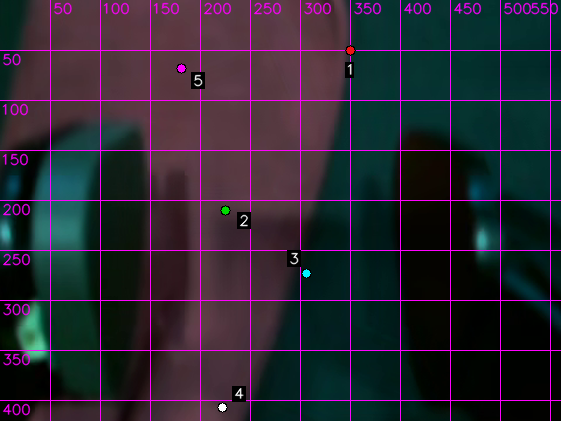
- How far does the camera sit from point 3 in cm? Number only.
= 17.6
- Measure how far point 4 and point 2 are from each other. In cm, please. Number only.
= 5.4
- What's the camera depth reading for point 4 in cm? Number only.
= 17.5
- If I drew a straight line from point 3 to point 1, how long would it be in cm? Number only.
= 6.1
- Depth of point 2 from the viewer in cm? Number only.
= 17.3
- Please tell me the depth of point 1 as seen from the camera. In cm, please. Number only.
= 17.2
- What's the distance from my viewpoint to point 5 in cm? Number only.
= 17.1
